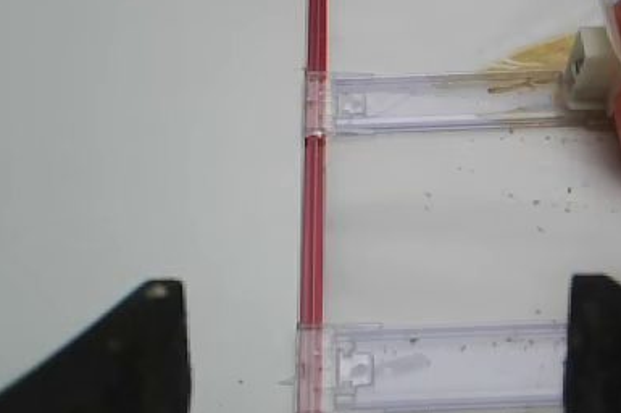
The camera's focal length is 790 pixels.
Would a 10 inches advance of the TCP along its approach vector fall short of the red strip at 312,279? no
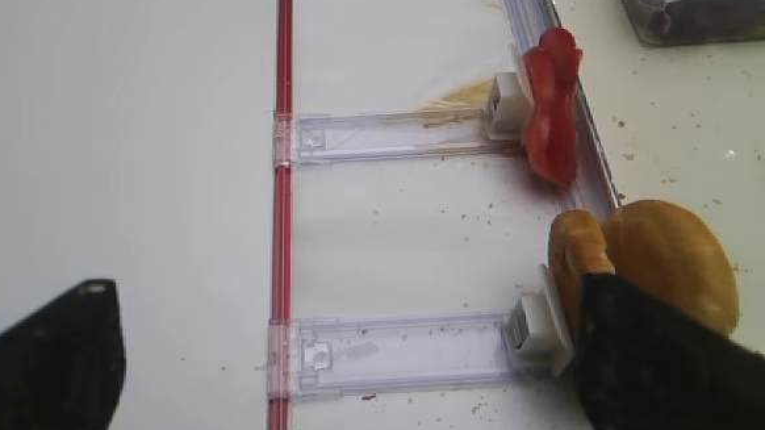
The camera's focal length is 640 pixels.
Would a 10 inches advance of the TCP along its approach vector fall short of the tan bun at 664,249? no
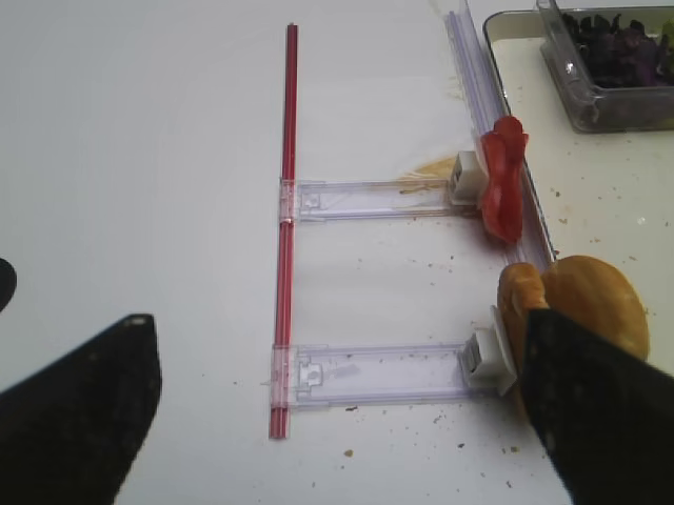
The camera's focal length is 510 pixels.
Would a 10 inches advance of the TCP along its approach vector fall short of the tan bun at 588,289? no
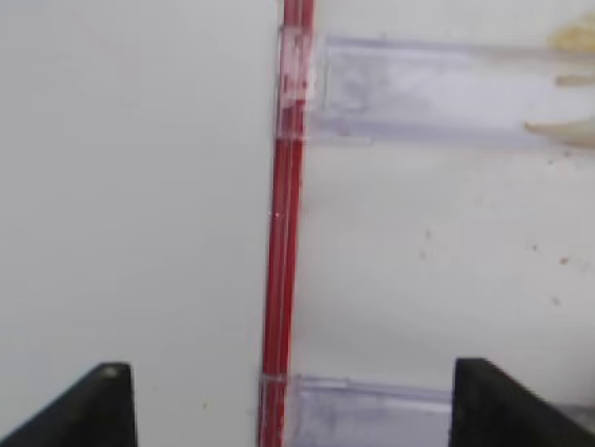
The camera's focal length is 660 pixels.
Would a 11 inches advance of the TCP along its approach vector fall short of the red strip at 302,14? no
